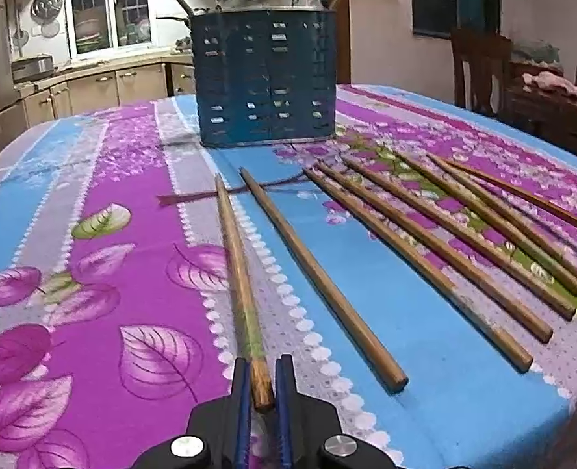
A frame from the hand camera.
Find which of the floral tablecloth @ 80,224 and the blue slotted utensil holder @ 267,80 lies farther from the camera.
The blue slotted utensil holder

Of the surface at 318,16 and the surface at 449,30, which one is farther from the camera?
The surface at 449,30

What is the depth value of the surface at 515,62 (cm)?
185.1 cm

As seen in the photo, which lies farther from the camera: the surface at 260,91 or the surface at 488,434?
The surface at 260,91

In this picture, how far from the camera is the surface at 365,104 (cm)?
63.9 cm

Please tell me the depth of the surface at 180,79 as seen from the camera. In cm, please.
226.7 cm

